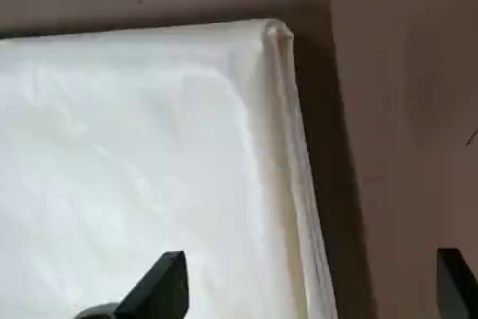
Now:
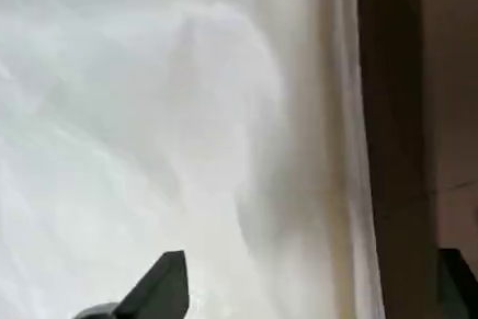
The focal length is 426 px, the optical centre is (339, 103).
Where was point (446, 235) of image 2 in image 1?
[366, 213]
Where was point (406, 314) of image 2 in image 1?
[346, 274]
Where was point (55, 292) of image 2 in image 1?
[87, 273]
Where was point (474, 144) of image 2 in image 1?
[377, 151]
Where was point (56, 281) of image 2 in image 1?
[88, 264]
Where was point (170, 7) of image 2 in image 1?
[175, 69]
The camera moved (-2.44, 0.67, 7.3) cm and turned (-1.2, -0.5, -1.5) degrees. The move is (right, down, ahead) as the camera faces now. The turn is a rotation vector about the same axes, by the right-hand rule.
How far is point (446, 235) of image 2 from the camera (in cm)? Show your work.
In image 1: (366, 213)
Lens distortion: small
Corrected for the turn = (366, 213) rotated by (1.2, 0.5, 1.5) degrees = (367, 204)
Disparity in x = 367 − 446 = -79 px
Pixels from centre = 367 − 339 = 28 px
Depth = (focal length × move right − pixels from centre × move ahead) ÷ disparity = (426 × (-2.44) − 28 × 7.3) ÷ (-79) = (-1039.44 − 204.4) ÷ (-79) = -1243.84 ÷ (-79) = 15.7 cm
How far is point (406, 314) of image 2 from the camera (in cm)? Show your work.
In image 1: (346, 274)
Lens distortion: small
Corrected for the turn = (346, 274) rotated by (1.2, 0.5, 1.5) degrees = (345, 264)
Disparity in x = 345 − 406 = -61 px
Pixels from centre = 345 − 339 = 6 px
Depth = (focal length × move right − pixels from centre × move ahead) ÷ disparity = (426 × (-2.44) − 6 × 7.3) ÷ (-61) = (-1039.44 − 43.8) ÷ (-61) = -1083.24 ÷ (-61) = 17.8 cm
